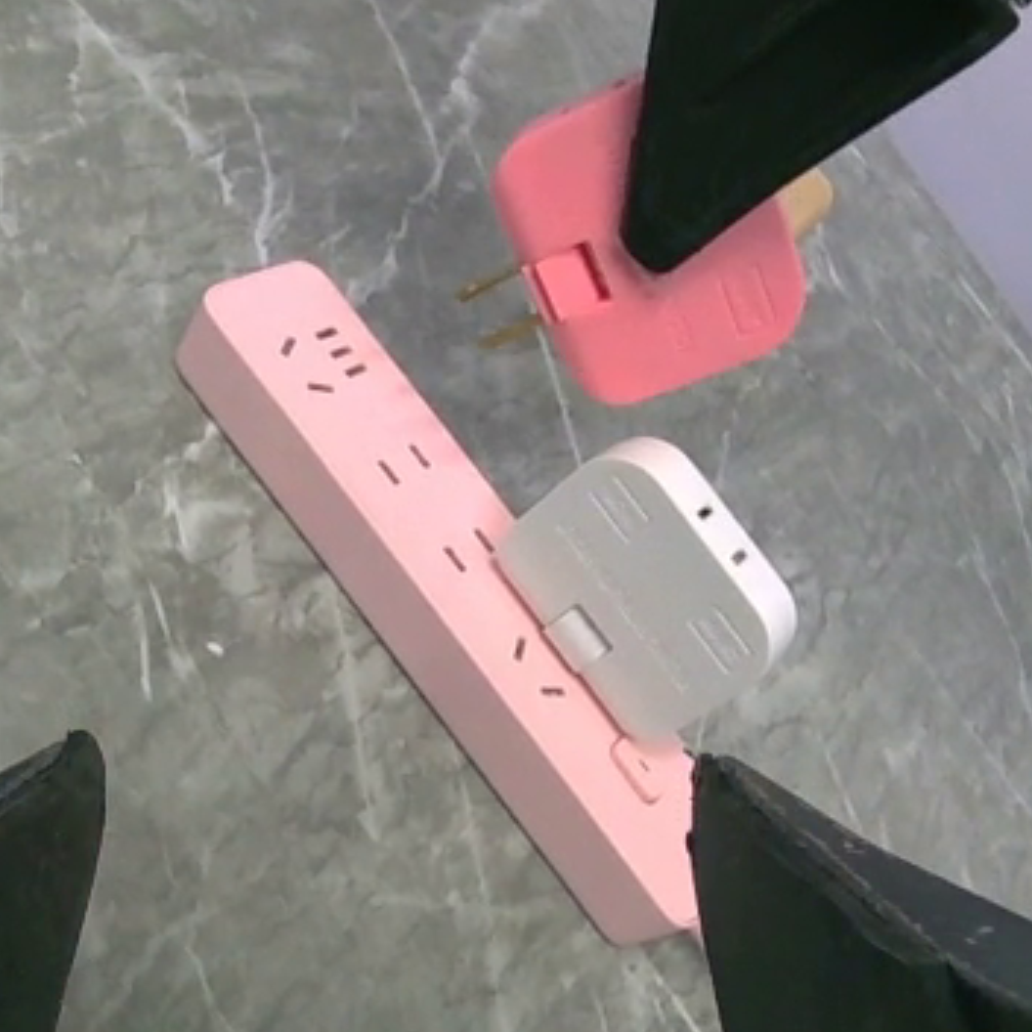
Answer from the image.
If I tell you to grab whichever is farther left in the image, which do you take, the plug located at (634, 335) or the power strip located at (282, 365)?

the power strip

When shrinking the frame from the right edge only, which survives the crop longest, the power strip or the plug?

the power strip

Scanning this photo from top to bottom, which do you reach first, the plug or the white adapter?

the plug

